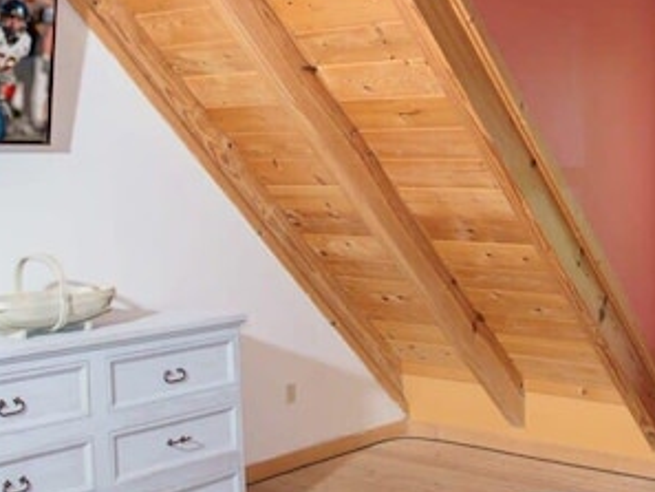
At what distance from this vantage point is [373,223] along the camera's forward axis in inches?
159

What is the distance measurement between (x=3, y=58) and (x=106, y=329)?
934 mm

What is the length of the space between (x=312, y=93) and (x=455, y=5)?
0.70m

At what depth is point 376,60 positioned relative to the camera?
3494mm

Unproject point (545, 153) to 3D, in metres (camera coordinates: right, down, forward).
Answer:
(0.73, -0.31, 3.53)

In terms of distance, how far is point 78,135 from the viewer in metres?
3.95

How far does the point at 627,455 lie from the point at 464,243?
1.25 m

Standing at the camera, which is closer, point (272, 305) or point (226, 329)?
point (226, 329)

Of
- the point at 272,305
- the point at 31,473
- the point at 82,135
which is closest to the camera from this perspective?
the point at 31,473

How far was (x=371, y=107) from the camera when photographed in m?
3.68

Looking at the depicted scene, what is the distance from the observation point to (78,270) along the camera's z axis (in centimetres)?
396

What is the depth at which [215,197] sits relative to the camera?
4431 mm

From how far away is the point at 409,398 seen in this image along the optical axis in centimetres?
525

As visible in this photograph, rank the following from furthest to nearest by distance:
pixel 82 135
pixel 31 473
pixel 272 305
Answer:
1. pixel 272 305
2. pixel 82 135
3. pixel 31 473

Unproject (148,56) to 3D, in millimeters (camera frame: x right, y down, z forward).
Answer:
(-657, -704, 4087)

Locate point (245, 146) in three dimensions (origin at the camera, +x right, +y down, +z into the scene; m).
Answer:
(-0.32, -0.39, 4.28)

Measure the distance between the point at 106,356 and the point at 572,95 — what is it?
185cm

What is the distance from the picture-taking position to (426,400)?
5.18 m

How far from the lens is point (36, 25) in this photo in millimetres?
3643

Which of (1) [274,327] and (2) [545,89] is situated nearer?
(2) [545,89]

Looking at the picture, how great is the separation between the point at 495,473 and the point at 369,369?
2.81ft

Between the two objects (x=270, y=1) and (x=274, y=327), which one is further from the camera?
(x=274, y=327)

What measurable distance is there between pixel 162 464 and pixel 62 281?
2.33ft
